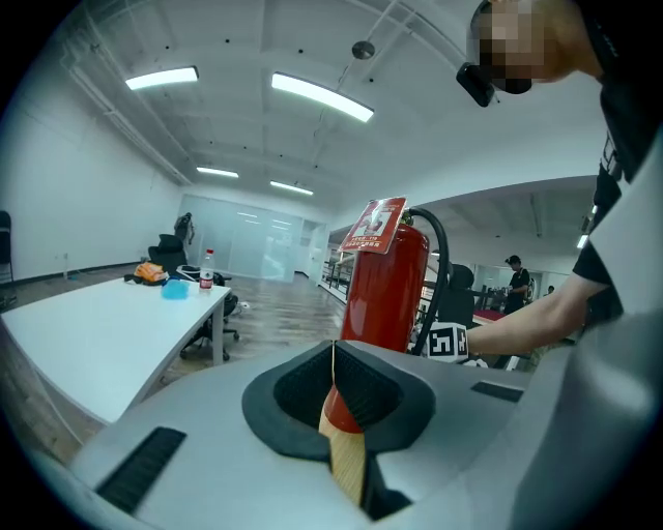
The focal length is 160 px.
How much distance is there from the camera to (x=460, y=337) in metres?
0.228

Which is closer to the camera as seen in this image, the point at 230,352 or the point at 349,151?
the point at 230,352

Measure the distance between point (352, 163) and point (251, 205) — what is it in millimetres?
3446

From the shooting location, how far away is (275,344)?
1641 millimetres

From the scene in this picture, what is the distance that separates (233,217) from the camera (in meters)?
4.497

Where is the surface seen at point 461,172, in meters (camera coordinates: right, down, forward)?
(1.695, -1.221, 1.536)

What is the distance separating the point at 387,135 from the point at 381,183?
3.373 ft

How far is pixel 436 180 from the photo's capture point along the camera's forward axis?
191.1 centimetres

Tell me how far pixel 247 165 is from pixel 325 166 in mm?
2518

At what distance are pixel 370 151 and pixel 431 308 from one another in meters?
4.019

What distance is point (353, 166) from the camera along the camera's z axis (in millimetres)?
3816

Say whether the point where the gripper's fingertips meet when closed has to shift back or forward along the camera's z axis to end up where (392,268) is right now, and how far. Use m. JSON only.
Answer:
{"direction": "forward", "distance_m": 0.120}

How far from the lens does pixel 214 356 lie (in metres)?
0.773

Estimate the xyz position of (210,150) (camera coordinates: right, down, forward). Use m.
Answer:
(-3.576, -3.367, 3.290)

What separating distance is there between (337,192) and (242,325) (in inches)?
194.46

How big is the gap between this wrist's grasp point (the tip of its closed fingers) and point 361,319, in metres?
0.156

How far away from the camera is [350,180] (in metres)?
4.535

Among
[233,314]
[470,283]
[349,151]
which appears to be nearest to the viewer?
[470,283]

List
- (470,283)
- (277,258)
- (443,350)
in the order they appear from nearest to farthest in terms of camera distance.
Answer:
(443,350) < (470,283) < (277,258)

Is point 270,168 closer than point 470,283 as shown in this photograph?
No

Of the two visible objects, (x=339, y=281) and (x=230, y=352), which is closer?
(x=230, y=352)

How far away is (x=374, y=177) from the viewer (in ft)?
11.188

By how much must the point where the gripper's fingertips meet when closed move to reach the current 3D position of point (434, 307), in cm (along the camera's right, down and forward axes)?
(14.5, 1.1, 9.6)

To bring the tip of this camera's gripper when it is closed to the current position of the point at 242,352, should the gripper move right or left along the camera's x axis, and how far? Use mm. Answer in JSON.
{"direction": "left", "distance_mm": 901}

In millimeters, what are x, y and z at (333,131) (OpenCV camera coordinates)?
(9, -2857, 2767)

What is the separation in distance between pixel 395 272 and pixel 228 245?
18.080 ft

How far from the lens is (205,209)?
4107mm
